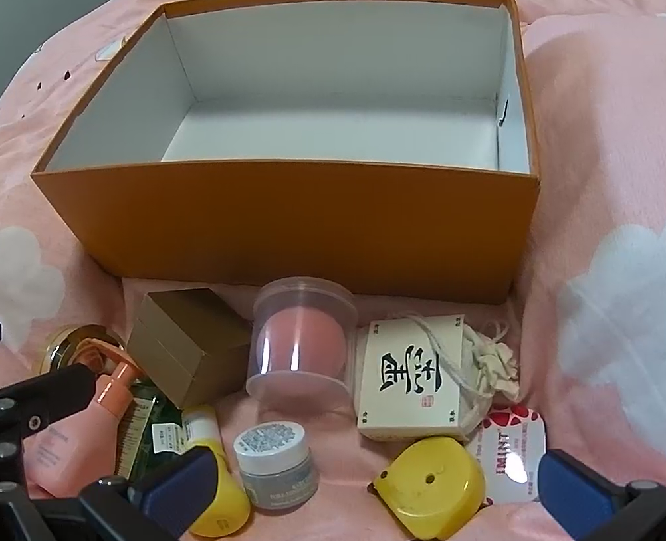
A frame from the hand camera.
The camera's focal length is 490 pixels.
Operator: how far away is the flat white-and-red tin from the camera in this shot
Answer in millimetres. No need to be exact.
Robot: 242mm
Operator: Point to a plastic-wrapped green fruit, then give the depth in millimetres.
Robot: I can't answer that: there isn't a plastic-wrapped green fruit in the photo.
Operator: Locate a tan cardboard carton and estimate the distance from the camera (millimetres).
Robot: (187, 344), 264mm
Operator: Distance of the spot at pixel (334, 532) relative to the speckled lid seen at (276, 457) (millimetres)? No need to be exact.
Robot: 49mm
